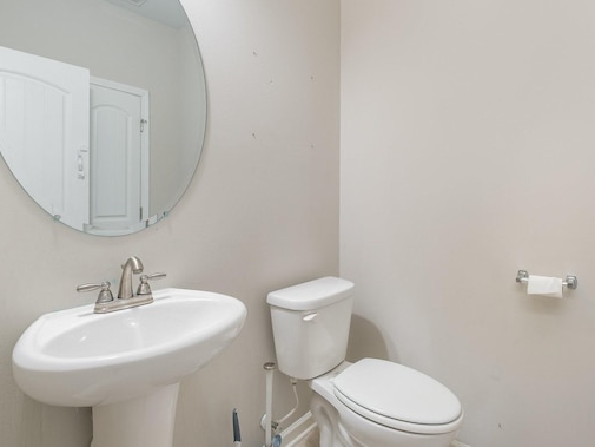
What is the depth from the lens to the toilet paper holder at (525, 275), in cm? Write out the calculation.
Edges: (516, 275), (578, 283)
Physical span across the view ~ 22.3 cm
Apparent span = sqrt((578 - 516)**2 + (283 - 275)**2) = 63 px
Focal length ~ 340 px
Depth = focal length * physical span / apparent span = 340 * 22.3 / 63 = 120.3 cm
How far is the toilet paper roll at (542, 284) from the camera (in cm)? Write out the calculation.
Edges: (526, 284), (563, 287)
Physical span across the view ~ 13.2 cm
Apparent span = sqrt((563 - 526)**2 + (287 - 284)**2) = 37 px
Depth = focal length * physical span / apparent span = 340 * 13.2 / 37 = 121.3 cm
